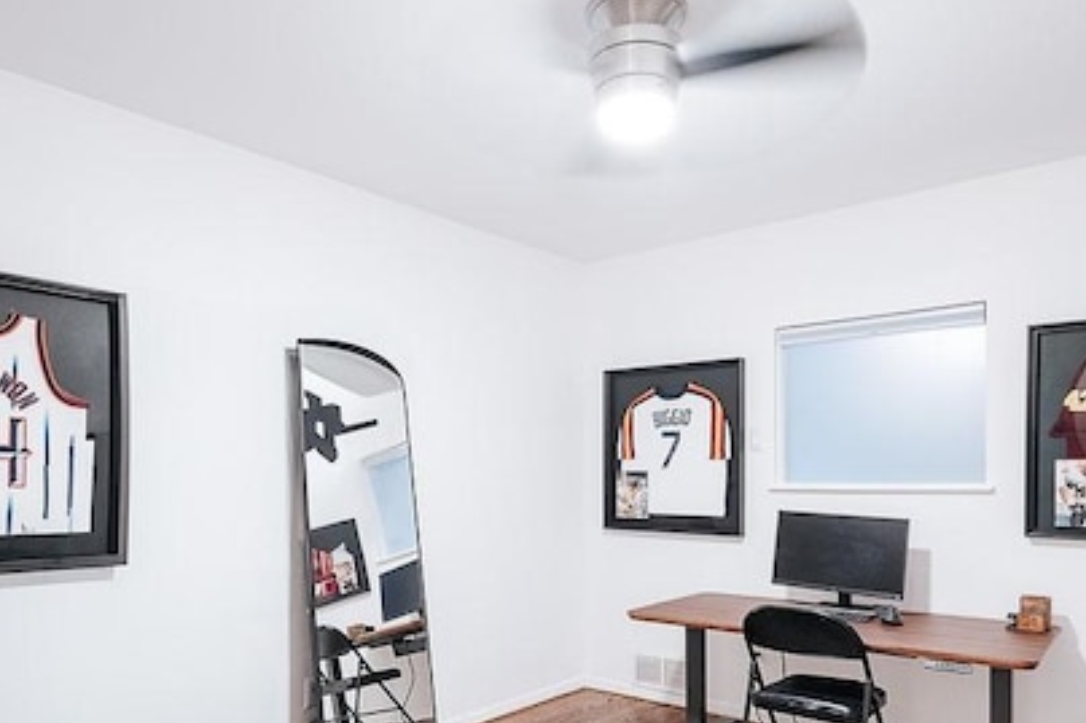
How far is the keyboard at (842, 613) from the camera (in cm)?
358.6
